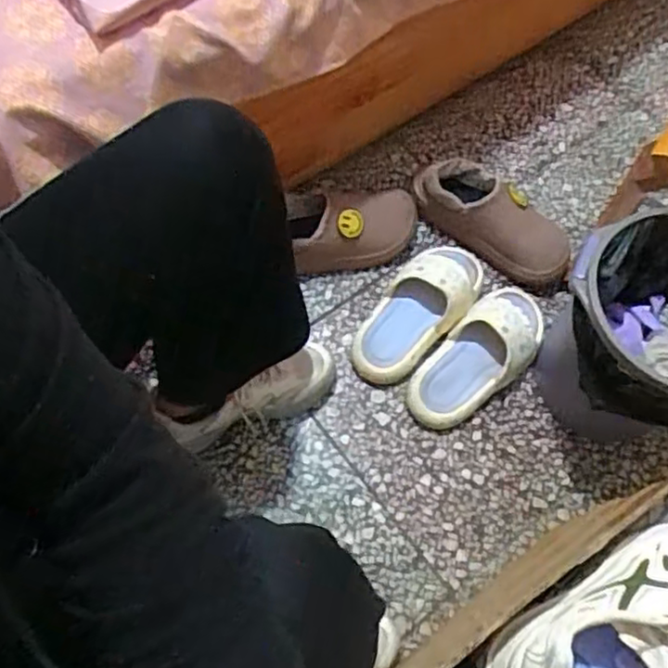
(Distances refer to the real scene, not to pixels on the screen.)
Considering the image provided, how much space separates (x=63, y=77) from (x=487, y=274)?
2.111ft

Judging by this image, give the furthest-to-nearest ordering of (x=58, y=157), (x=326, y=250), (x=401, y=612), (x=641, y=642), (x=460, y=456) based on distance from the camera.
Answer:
(x=326, y=250)
(x=460, y=456)
(x=401, y=612)
(x=58, y=157)
(x=641, y=642)

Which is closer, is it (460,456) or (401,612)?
(401,612)

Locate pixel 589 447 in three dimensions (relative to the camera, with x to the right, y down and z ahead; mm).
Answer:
(348, 155, 910)

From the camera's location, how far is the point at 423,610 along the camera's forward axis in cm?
81.7

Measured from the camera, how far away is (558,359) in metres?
0.955

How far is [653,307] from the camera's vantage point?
2.812 ft

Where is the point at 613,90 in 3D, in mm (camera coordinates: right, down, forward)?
(518, -451, 1236)

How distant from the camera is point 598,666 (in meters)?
0.519

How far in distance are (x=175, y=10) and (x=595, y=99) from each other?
33.13 inches

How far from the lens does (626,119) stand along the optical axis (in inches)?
47.43

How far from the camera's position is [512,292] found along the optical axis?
98.0 centimetres

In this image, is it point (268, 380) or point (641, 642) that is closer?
point (641, 642)

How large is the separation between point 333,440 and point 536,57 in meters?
0.860

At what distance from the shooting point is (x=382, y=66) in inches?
40.66

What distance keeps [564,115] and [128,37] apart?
81.4 centimetres

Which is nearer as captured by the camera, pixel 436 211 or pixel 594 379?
pixel 594 379

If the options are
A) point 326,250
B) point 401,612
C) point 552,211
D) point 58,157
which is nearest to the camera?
point 58,157

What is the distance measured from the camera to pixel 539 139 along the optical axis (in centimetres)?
116.7

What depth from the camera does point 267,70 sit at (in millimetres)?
758

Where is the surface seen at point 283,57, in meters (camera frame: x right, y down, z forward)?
(-0.057, -0.314, 0.758)

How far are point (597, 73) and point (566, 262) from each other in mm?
527

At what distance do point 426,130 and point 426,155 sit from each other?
5.5 centimetres
